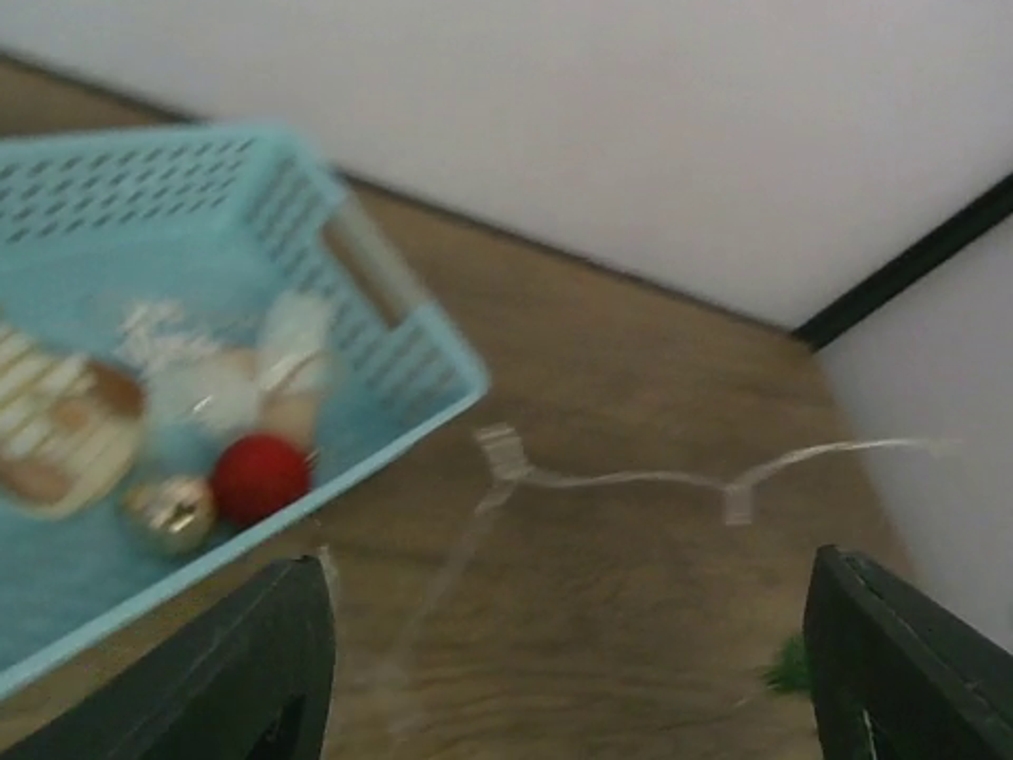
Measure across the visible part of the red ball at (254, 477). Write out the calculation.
Real size ≈ 4.4 cm
Endpoints: (215, 501), (300, 450)
Size in the image = √((300 − 215)² + (501 − 450)²) = 99 px
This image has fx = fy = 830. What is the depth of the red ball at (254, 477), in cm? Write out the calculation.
Distance = focal length × real size / size in the image = 830 × 4.4 / 99 = 36.9 cm
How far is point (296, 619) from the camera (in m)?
0.09
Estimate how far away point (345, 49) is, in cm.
59.2
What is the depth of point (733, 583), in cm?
64.4
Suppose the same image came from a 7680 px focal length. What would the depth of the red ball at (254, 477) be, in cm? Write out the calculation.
Distance = focal length × real size / size in the image = 7680 × 4.4 / 99 = 341.3 cm
